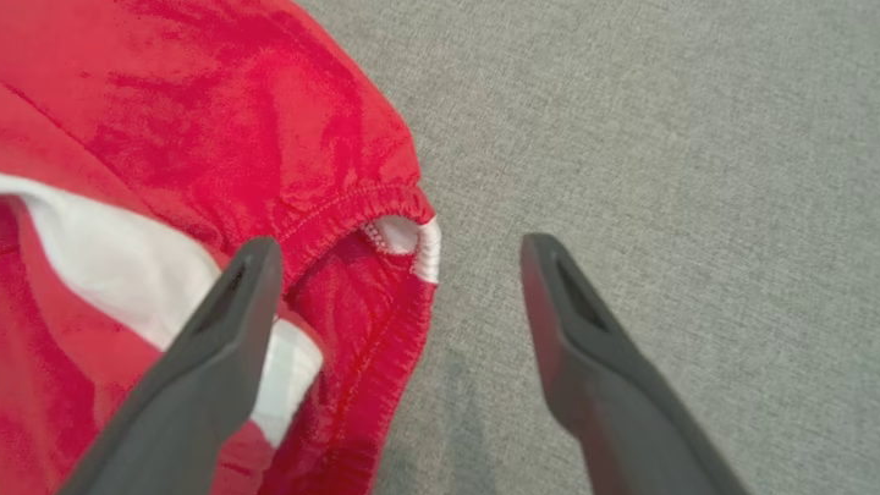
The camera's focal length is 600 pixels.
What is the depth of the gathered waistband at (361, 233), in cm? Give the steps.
Physical size ≈ 4.9 cm
Endpoints: (276, 235), (440, 233)
Apparent size = sqrt((440 - 276)^2 + (235 - 233)^2) = 164 px
Distance = focal length * physical size / apparent size = 600 * 4.9 / 164 = 17.9 cm
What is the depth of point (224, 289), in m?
0.09
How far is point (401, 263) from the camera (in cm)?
19.8
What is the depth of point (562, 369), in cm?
8.4
